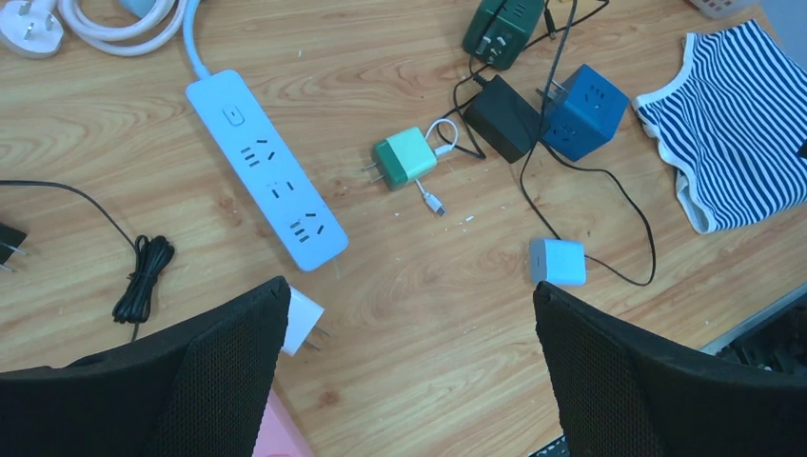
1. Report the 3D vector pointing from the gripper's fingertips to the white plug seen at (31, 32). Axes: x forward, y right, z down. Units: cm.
(15.0, -27.8, -16.5)
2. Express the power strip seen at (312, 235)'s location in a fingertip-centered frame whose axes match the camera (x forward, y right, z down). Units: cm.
(16.6, -7.5, -1.6)
